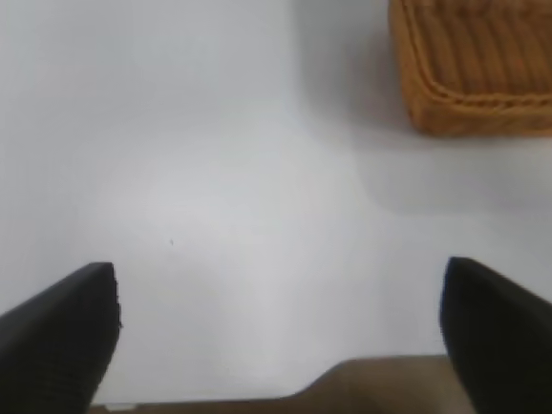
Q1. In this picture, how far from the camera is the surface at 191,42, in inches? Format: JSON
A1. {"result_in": 17.5}

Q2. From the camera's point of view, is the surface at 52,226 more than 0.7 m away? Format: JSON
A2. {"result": false}

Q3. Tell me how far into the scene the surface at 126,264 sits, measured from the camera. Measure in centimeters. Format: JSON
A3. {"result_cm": 35.9}

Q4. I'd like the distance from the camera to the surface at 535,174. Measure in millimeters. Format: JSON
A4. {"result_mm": 406}

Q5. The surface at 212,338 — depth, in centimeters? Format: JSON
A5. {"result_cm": 34.2}

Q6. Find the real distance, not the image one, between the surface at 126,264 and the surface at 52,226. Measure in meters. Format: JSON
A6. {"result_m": 0.064}

